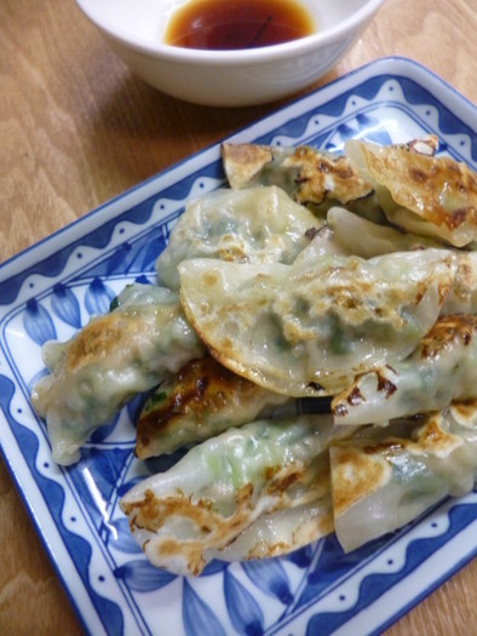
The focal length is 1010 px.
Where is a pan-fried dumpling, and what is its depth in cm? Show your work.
Pixel: (315, 314)
Edges: (191, 324), (443, 299)
Size in the image = √((443 - 191)² + (324 - 299)²) = 253 px
Actual size ≈ 8.3 cm
Depth = focal length × actual size / size in the image = 1010 × 8.3 / 253 = 33.1 cm
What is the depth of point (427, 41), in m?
0.483
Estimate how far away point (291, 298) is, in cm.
33.7
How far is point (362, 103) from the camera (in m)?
0.428
